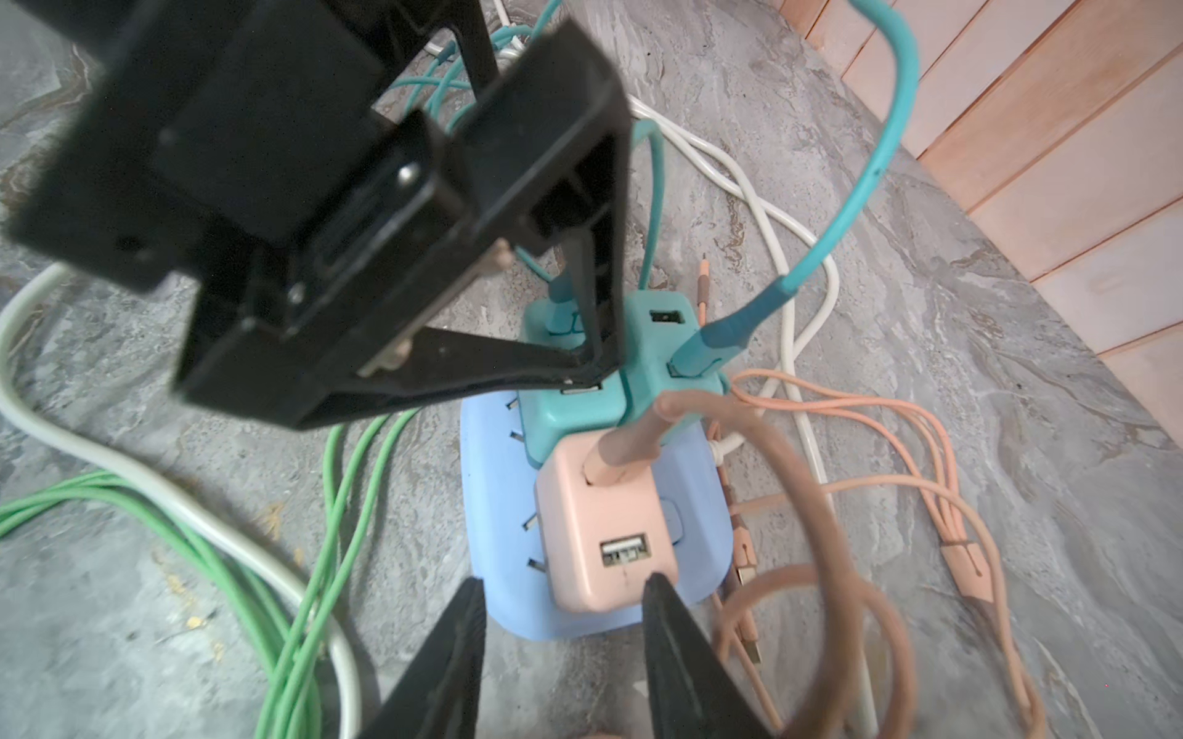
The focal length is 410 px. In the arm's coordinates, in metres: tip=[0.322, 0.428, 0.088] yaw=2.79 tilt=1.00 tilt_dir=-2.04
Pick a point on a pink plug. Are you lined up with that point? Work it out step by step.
Pink plug: at (601, 512)
Spot straight below the gripper: (537, 602)
Offset right in the image ≈ 0.012 m
Offset up in the image ≈ 0.018 m
Image right, in the arm's axes = (cos(yaw), sin(yaw)) = (cos(2.79), sin(2.79)) = (-0.939, 0.344)
Image up, in the arm's axes = (-sin(yaw), cos(yaw)) = (-0.344, -0.939)
Move = offset right * image right + offset up * image up = 0.012 * (-0.939, 0.344) + 0.018 * (-0.344, -0.939) = (-0.017, -0.013) m
New position = tip + move = (0.322, 0.428) + (-0.017, -0.013) = (0.305, 0.415) m
Distance to move = sqrt((-0.017)^2 + (-0.013)^2) = 0.021 m
Lined up (within 0.02 m)? 0.021 >= 0.02, so no
